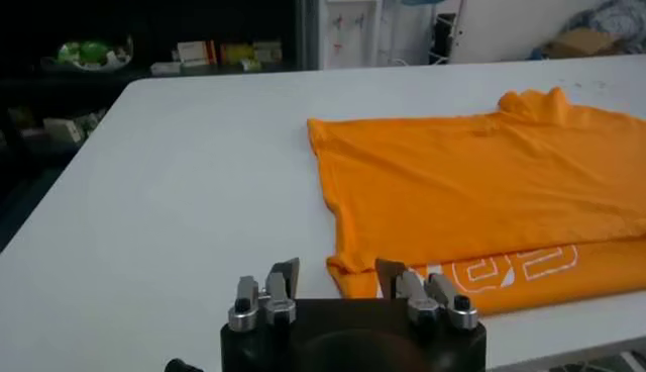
- As seen in the photo, which lies farther from the camera: the surface at (475, 156) or the surface at (131, 348)?
a) the surface at (131, 348)
b) the surface at (475, 156)
- b
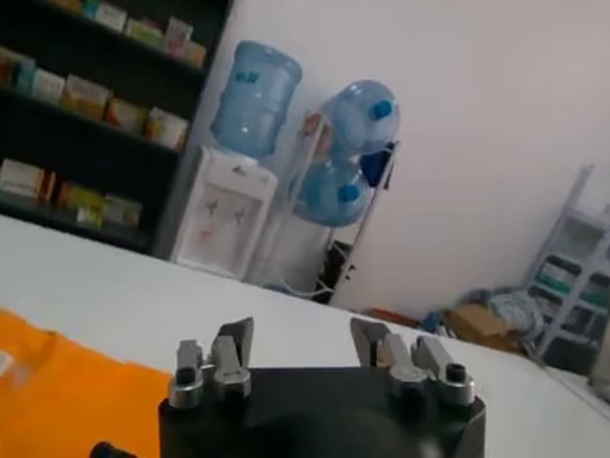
- As seen in the photo, which lies farther from the camera: the surface at (206, 178) or the surface at (395, 327)?
a) the surface at (206, 178)
b) the surface at (395, 327)
- a
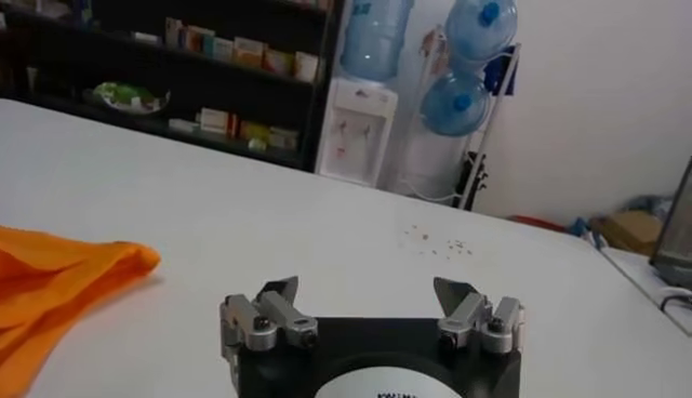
- As seen in the photo, which lies farther from the camera: the surface at (412, 362) or the surface at (590, 202)?
a) the surface at (412, 362)
b) the surface at (590, 202)
- b
